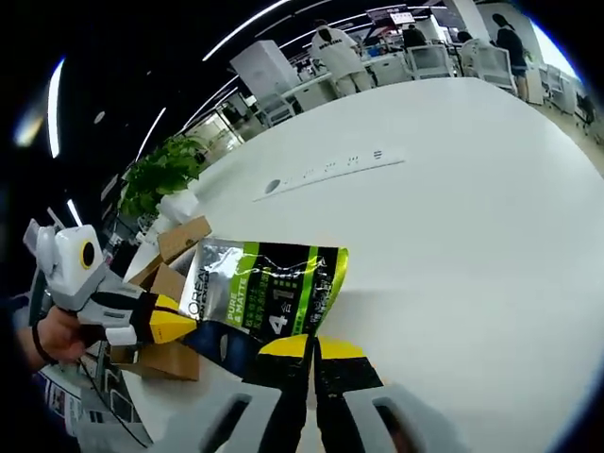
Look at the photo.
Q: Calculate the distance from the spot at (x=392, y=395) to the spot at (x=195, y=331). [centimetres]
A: approx 17.5 centimetres
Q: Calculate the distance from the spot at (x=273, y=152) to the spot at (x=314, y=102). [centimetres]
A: approx 256.5 centimetres
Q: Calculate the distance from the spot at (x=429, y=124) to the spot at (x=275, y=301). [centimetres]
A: approx 38.4 centimetres
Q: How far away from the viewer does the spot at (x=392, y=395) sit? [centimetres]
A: I'd say 5.0 centimetres.
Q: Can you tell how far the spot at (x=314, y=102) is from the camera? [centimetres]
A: The depth is 238.2 centimetres.
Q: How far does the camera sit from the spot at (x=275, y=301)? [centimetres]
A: Depth: 14.1 centimetres.
